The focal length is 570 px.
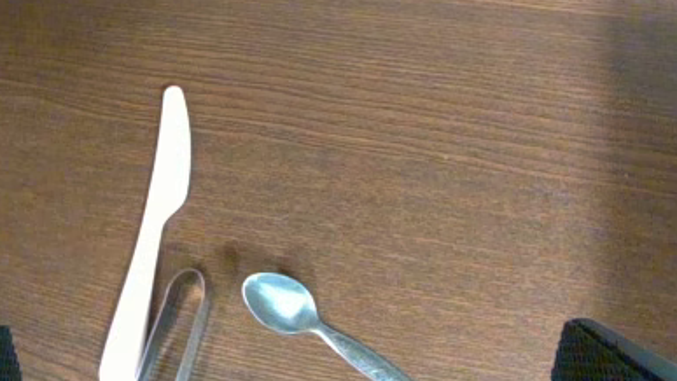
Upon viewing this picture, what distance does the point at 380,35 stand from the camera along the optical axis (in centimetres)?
34.9

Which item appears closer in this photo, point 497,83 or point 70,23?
point 497,83

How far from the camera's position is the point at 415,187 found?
32.7cm

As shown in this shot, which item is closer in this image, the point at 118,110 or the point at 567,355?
the point at 567,355

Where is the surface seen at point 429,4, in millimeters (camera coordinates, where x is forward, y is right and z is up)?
(351, 56, 116)

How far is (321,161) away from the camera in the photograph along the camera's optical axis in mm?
332

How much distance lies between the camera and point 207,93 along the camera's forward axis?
13.59 inches

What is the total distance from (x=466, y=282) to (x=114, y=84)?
0.243 m

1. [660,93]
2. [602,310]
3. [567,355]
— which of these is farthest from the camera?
[660,93]

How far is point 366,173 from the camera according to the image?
0.330m

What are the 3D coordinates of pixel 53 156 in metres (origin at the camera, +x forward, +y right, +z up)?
(0.340, -0.178, 0.021)

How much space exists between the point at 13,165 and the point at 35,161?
0.050ft

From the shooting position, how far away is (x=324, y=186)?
32.9 cm

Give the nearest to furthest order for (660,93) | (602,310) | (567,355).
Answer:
1. (567,355)
2. (602,310)
3. (660,93)

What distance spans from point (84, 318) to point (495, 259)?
23.1 centimetres

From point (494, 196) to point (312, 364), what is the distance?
5.30 inches

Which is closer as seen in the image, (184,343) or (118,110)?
(184,343)

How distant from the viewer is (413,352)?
0.307 m

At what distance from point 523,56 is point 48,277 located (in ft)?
1.015

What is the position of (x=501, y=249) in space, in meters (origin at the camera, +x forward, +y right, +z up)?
(0.317, 0.087, -0.031)

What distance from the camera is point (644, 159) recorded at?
1.064ft

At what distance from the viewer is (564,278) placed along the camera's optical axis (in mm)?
312

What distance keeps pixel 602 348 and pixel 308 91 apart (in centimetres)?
27.4
